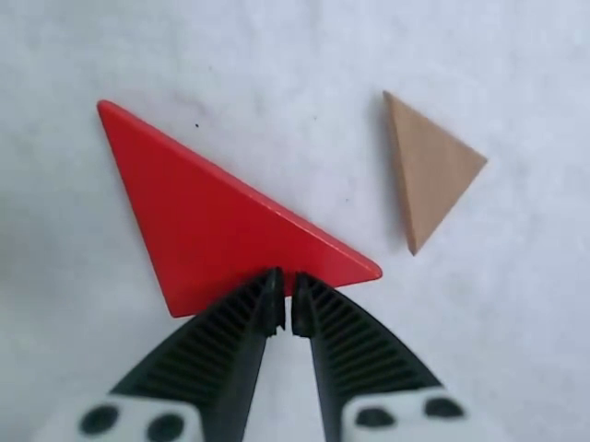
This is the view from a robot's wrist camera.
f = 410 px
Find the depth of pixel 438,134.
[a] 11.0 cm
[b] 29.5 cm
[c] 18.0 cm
[a] 11.0 cm
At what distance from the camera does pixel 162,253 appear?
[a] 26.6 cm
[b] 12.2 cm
[b] 12.2 cm
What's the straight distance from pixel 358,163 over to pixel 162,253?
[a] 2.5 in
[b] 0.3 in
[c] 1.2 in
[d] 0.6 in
[a] 2.5 in
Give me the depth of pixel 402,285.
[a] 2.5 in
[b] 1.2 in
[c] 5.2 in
[c] 5.2 in
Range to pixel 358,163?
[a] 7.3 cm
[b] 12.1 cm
[b] 12.1 cm
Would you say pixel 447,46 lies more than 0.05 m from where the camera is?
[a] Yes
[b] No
[a] Yes
